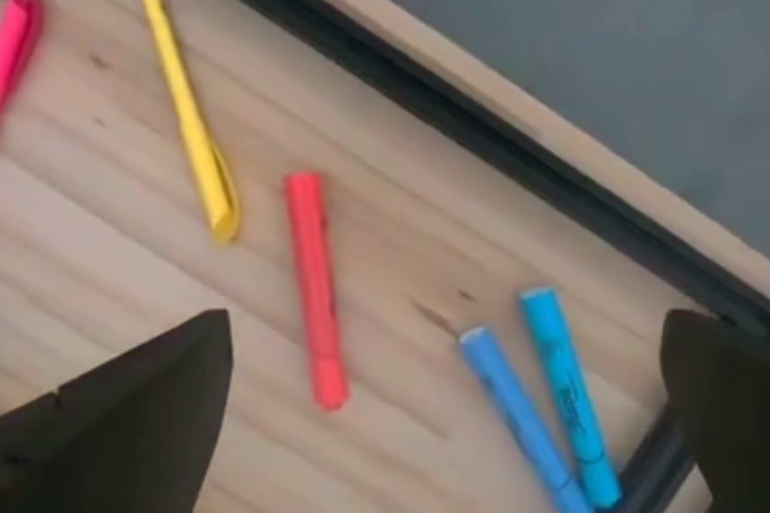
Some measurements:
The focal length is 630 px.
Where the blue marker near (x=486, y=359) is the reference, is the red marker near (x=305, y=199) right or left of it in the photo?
left
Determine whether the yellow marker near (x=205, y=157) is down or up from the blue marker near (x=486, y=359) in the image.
up
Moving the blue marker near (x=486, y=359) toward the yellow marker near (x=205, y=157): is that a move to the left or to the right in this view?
left
